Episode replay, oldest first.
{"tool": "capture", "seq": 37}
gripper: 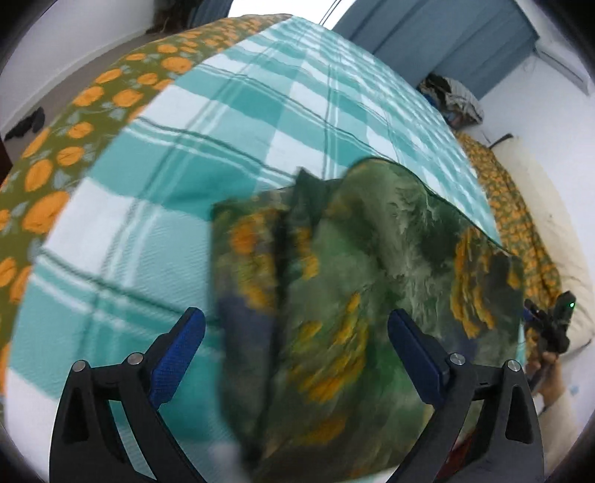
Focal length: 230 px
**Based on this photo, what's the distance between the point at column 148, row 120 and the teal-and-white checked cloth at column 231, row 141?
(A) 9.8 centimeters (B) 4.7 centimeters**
A

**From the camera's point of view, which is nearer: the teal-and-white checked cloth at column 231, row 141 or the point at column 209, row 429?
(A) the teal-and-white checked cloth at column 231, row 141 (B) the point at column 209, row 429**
B

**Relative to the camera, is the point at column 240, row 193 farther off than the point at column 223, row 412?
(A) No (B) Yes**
B

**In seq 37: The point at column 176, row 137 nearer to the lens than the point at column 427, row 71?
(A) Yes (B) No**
A

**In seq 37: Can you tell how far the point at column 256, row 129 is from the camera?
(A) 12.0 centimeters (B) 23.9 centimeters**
B

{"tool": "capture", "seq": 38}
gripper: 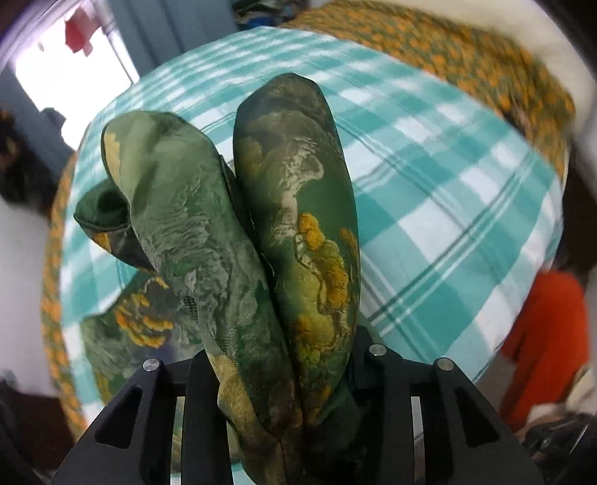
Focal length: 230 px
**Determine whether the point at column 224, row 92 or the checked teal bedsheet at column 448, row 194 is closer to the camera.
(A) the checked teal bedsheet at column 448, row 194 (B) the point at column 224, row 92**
A

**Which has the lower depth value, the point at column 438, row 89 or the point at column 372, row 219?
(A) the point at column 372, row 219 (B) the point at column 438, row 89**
A

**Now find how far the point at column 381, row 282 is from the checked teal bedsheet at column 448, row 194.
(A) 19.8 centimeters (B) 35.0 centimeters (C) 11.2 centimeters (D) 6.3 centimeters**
A

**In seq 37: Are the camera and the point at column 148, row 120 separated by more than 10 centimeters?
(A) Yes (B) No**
A

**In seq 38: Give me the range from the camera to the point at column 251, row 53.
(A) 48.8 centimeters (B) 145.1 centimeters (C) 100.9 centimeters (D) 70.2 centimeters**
D

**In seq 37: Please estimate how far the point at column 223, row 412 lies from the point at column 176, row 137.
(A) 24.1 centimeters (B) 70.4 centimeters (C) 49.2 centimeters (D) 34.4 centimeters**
A

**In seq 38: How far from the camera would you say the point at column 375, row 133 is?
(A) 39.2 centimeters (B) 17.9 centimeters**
A

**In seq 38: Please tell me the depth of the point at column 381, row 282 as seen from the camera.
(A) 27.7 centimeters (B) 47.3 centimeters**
A

